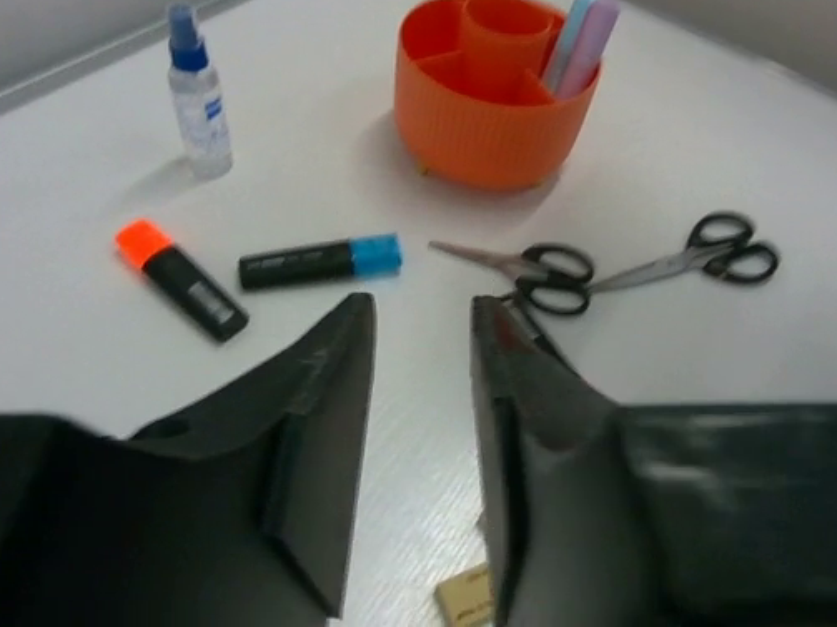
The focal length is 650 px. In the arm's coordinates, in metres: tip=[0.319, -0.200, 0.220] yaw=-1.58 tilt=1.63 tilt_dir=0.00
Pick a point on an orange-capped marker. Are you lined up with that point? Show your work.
Orange-capped marker: pixel (147, 248)
Where the gripper would land if lowered vertically: (386, 584)
Offset right in the image ≈ -0.163 m
Offset up in the image ≈ 0.181 m
Image right, in the arm's axes = (cos(yaw), sin(yaw)) = (cos(-1.58), sin(-1.58)) = (-0.009, -1.000)
Image up, in the arm's axes = (-sin(yaw), cos(yaw)) = (1.000, -0.009)
Move = offset right × image right + offset up × image up = -0.163 × (-0.009, -1.000) + 0.181 × (1.000, -0.009) = (0.182, 0.161) m
Target = tip + move = (0.319, -0.200) + (0.182, 0.161) = (0.501, -0.039) m
Distance to move = √(0.182² + 0.161²) = 0.243 m
Lined up (within 0.02 m)? 0.243 ≥ 0.02, so no
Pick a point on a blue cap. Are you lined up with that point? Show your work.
Blue cap: pixel (376, 253)
Where the gripper would land if lowered vertically: (386, 584)
Offset right in the image ≈ -0.019 m
Offset up in the image ≈ 0.191 m
Image right, in the arm's axes = (cos(yaw), sin(yaw)) = (cos(-1.58), sin(-1.58)) = (-0.009, -1.000)
Image up, in the arm's axes = (-sin(yaw), cos(yaw)) = (1.000, -0.009)
Move = offset right × image right + offset up × image up = -0.019 × (-0.009, -1.000) + 0.191 × (1.000, -0.009) = (0.191, 0.017) m
Target = tip + move = (0.319, -0.200) + (0.191, 0.017) = (0.510, -0.183) m
Distance to move = √(0.191² + 0.017²) = 0.192 m
Lined up (within 0.02 m)? 0.192 ≥ 0.02, so no
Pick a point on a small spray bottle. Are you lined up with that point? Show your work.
Small spray bottle: pixel (192, 77)
Where the gripper would land if lowered vertically: (386, 584)
Offset right in the image ≈ -0.143 m
Offset up in the image ≈ 0.263 m
Image right, in the arm's axes = (cos(yaw), sin(yaw)) = (cos(-1.58), sin(-1.58)) = (-0.009, -1.000)
Image up, in the arm's axes = (-sin(yaw), cos(yaw)) = (1.000, -0.009)
Move = offset right × image right + offset up × image up = -0.143 × (-0.009, -1.000) + 0.263 × (1.000, -0.009) = (0.264, 0.141) m
Target = tip + move = (0.319, -0.200) + (0.264, 0.141) = (0.583, -0.059) m
Distance to move = √(0.264² + 0.141²) = 0.299 m
Lined up (within 0.02 m)? 0.299 ≥ 0.02, so no
